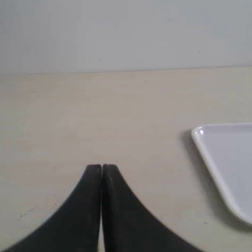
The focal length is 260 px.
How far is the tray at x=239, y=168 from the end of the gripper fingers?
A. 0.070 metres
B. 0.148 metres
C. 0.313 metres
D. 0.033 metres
C
